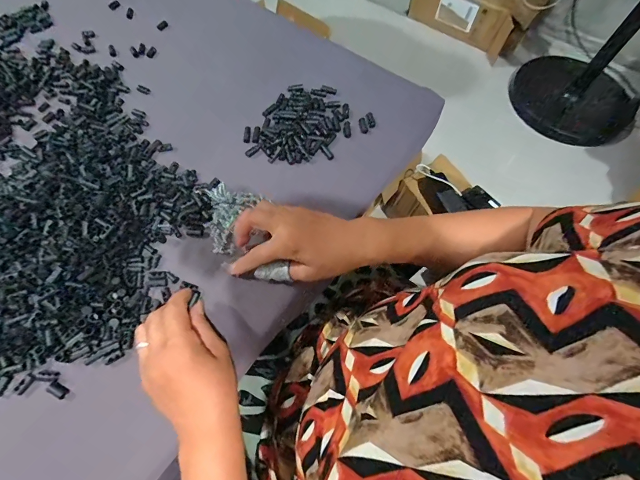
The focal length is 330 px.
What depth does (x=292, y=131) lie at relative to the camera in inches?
18.65

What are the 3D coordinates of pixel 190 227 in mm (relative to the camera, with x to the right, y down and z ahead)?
(-160, -15, 405)

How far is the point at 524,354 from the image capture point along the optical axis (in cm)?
20.3

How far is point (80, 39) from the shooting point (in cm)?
55.9

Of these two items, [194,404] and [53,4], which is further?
[53,4]

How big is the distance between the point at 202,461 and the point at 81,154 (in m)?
0.40

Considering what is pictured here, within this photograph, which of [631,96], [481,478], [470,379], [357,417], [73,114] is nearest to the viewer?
[481,478]

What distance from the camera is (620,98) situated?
1.28 meters

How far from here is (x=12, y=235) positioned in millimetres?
370

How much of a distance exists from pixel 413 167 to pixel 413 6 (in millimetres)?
1111

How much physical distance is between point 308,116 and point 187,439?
42.2cm

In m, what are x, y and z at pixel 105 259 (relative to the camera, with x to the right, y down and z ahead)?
(-0.240, 0.021, 0.367)

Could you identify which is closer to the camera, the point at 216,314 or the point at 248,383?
the point at 216,314

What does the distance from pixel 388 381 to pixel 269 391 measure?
0.23 metres

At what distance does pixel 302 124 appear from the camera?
18.92 inches

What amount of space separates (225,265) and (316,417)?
192mm

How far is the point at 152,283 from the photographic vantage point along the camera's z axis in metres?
0.37

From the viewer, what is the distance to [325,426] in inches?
10.90

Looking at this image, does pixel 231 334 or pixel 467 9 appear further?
pixel 467 9

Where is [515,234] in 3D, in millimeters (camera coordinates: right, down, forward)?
(203, -6, 340)

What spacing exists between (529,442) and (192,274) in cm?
34.1

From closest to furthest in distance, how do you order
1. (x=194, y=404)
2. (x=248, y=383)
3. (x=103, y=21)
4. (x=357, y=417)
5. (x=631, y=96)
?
(x=357, y=417) → (x=194, y=404) → (x=248, y=383) → (x=103, y=21) → (x=631, y=96)

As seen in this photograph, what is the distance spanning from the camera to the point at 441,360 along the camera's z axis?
228 millimetres
